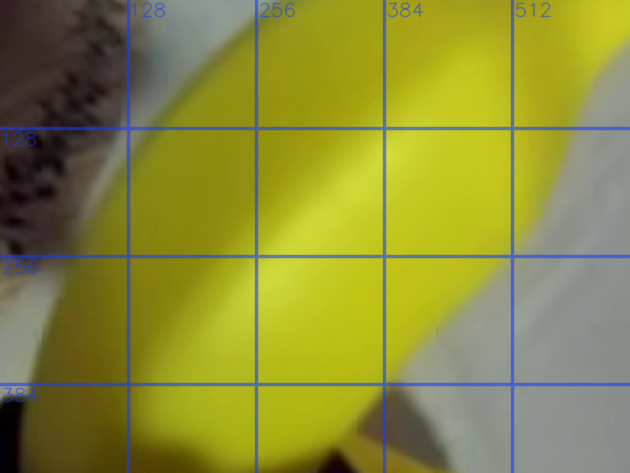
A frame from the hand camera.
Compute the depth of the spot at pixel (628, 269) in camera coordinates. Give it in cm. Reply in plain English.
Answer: Close to 48.1 cm.
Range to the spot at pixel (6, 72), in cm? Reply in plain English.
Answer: Around 31.4 cm.
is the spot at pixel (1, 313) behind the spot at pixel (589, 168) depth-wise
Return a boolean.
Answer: false
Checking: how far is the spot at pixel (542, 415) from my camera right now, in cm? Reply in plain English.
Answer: Approximately 47.3 cm.
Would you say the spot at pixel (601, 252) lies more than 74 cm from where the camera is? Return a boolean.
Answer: false
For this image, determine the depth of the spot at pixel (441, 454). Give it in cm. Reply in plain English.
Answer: Close to 44.6 cm.
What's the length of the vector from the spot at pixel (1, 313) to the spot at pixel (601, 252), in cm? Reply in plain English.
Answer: 29.2 cm
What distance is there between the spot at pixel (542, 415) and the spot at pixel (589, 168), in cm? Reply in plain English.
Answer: 12.5 cm or so.
